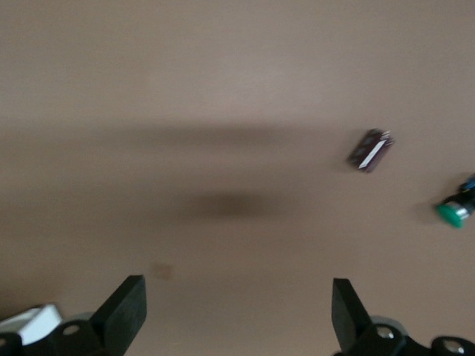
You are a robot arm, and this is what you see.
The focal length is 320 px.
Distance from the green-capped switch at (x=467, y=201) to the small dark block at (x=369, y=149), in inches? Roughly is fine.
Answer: The distance is about 6 in.
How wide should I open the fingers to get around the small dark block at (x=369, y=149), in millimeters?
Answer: Looks like 36 mm.
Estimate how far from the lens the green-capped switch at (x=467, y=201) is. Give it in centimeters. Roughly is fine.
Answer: I'd say 41 cm.
